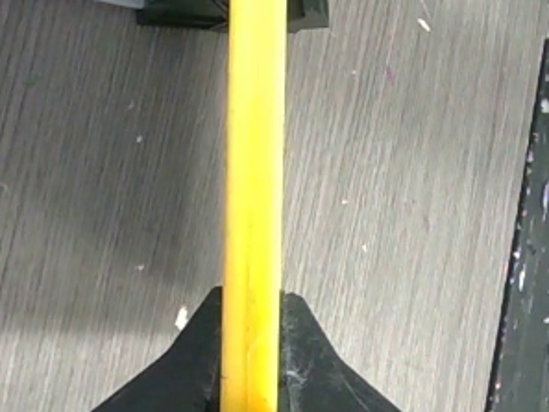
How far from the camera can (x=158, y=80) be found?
0.285 m

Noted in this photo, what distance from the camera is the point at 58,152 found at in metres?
0.260

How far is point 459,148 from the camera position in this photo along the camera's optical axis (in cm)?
39.6

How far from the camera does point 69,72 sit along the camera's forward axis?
26.3 centimetres

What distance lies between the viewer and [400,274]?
1.205 ft

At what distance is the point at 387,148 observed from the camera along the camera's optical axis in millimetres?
362

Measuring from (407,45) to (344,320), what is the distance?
13.0 centimetres

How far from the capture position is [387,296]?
0.361 m

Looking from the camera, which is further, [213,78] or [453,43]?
[453,43]

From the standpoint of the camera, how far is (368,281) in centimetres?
35.4

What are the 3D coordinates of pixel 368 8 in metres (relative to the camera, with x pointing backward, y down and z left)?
(-0.355, -0.088, -0.042)

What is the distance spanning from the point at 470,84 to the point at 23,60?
0.232 meters

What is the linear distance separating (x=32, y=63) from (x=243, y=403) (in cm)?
20.0

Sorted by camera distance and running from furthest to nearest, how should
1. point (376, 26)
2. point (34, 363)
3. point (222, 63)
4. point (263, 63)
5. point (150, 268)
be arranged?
1. point (376, 26)
2. point (222, 63)
3. point (150, 268)
4. point (34, 363)
5. point (263, 63)

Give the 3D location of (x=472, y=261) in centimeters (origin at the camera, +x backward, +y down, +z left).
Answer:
(-40.1, 2.8, -9.9)

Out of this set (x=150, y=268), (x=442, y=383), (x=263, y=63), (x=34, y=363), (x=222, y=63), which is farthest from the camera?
(x=442, y=383)

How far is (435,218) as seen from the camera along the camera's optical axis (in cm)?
38.3

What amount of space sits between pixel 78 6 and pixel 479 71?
0.722 ft

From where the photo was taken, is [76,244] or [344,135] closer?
[76,244]

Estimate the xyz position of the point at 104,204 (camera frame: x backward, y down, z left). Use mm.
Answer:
(-271, -1, 58)

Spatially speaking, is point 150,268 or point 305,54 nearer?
point 150,268

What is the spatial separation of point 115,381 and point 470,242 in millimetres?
203

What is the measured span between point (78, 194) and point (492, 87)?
239 millimetres
